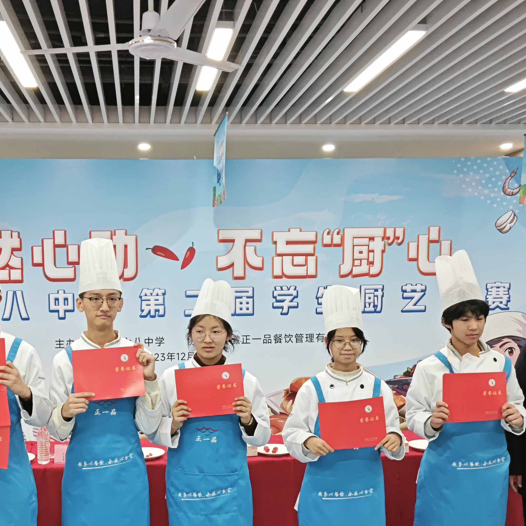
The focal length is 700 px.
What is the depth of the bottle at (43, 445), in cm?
380.7
